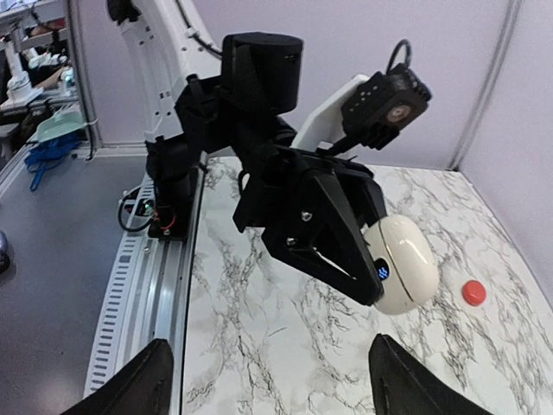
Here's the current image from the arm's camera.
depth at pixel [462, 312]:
407 mm.
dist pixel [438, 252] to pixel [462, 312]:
135 mm.
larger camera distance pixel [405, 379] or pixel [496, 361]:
Pixel [496, 361].
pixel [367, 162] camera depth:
790 mm.
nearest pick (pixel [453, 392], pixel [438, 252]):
Pixel [453, 392].
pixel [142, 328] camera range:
356 mm.
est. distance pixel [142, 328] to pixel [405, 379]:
376 mm.
